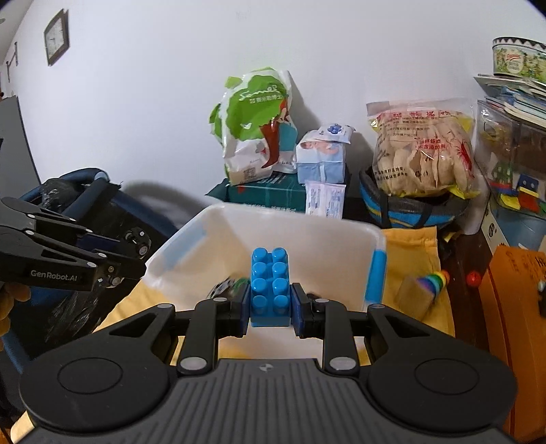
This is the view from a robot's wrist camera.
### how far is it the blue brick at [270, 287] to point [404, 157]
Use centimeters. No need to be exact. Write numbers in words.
Forty-four centimetres

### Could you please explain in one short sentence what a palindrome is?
A palindrome is a word or phrase that reads the same forwards and backwards.

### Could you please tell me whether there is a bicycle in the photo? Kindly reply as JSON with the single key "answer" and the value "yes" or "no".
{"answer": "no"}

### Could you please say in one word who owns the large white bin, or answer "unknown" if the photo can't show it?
Unknown

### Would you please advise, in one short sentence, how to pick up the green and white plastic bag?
Grip it gently around its middle so the thin plastic doesn't tear.

